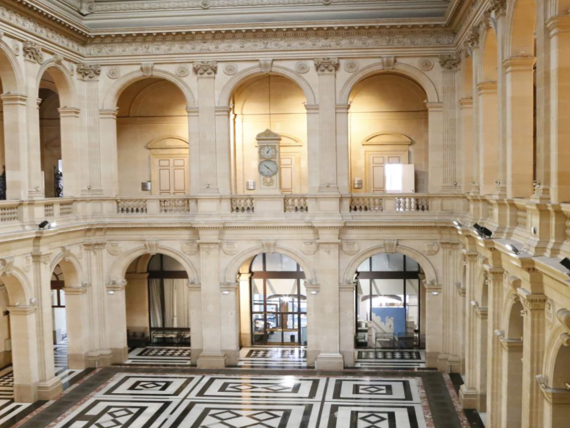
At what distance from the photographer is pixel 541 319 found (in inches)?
406

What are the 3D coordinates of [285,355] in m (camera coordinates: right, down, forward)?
(0.04, 5.17, 22.88)

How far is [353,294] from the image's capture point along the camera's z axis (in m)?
21.3

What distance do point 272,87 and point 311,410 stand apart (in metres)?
12.1

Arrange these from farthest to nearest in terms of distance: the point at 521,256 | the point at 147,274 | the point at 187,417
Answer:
the point at 147,274, the point at 187,417, the point at 521,256

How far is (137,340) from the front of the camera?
2515 centimetres

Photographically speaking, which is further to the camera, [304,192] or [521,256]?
[304,192]

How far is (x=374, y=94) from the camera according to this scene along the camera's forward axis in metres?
23.5

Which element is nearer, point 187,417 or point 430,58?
point 187,417

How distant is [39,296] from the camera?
18.3 metres

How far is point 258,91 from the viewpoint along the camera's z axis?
23767 millimetres

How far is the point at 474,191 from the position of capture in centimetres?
1672

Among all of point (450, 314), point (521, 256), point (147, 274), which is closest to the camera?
point (521, 256)

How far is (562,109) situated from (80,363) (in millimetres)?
17448

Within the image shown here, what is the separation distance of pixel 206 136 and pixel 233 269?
4583 mm

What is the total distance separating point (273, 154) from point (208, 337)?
6.79 meters

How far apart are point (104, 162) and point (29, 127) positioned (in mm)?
3701

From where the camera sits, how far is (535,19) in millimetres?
11935

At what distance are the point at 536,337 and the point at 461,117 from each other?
1063 cm

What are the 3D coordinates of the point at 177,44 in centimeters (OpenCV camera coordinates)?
(-359, -567, 2114)

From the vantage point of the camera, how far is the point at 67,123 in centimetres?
2101

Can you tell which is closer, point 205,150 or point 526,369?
point 526,369

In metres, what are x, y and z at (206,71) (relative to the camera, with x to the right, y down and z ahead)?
(-2.61, -4.75, 21.01)
